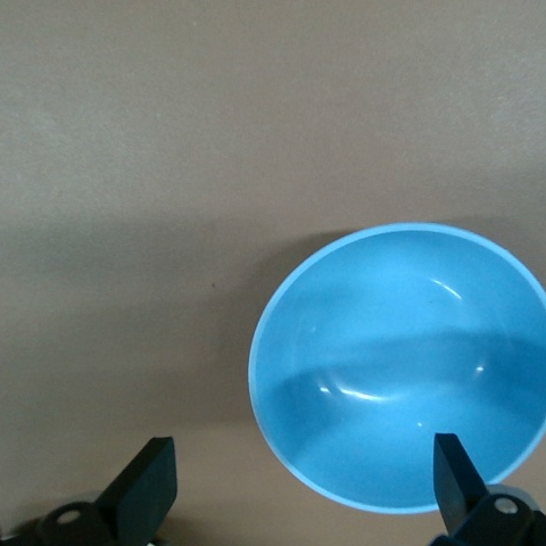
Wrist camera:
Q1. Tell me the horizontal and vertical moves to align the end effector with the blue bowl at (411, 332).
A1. Jog 5.0 cm right and 2.8 cm up.

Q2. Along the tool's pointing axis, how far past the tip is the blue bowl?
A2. The blue bowl: 6.9 cm.

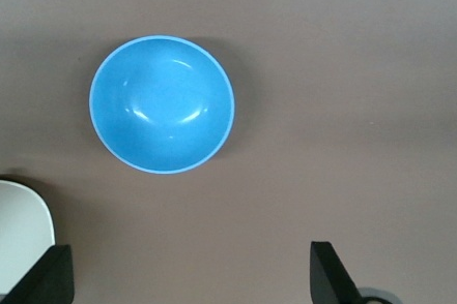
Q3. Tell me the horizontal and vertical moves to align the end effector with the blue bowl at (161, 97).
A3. Jog 5.0 cm left and 4.1 cm up.

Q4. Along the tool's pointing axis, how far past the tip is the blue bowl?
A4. The blue bowl: 26.1 cm.

